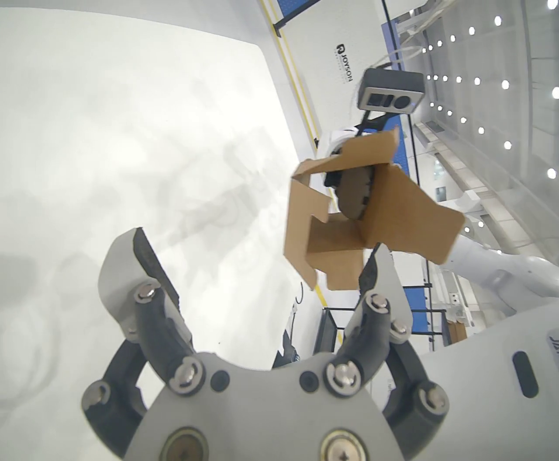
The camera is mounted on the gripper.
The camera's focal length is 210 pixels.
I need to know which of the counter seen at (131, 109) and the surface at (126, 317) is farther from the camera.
the counter seen at (131, 109)
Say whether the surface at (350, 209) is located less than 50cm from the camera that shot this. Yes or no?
yes
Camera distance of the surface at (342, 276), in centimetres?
20cm
